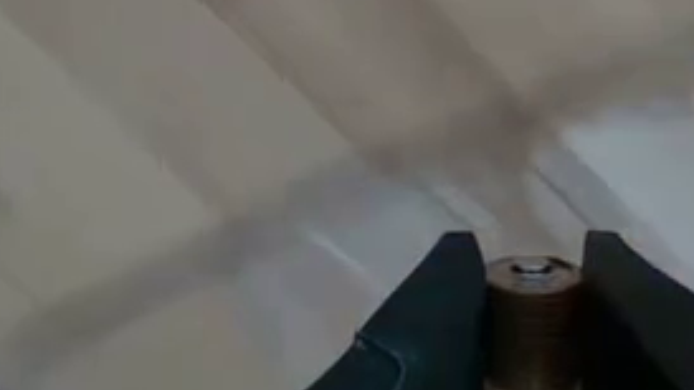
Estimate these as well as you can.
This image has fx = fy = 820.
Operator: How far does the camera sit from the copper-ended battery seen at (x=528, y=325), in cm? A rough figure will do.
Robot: 9 centimetres
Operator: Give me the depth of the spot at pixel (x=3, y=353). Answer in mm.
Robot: 301 millimetres
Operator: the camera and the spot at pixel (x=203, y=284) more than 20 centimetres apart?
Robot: yes
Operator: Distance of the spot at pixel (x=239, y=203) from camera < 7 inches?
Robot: no
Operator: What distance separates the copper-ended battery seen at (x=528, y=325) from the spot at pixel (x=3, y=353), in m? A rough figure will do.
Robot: 0.25 metres
